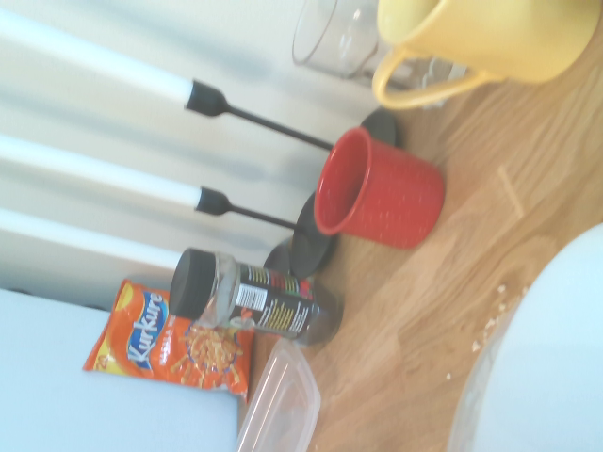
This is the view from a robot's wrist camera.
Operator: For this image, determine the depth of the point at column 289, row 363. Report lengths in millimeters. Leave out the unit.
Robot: 579
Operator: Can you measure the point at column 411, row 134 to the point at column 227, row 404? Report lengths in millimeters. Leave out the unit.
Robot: 415
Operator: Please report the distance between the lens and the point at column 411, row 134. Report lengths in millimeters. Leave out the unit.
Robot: 496
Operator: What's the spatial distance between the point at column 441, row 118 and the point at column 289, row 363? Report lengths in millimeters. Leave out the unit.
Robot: 285
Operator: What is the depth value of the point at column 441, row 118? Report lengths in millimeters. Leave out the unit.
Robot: 463
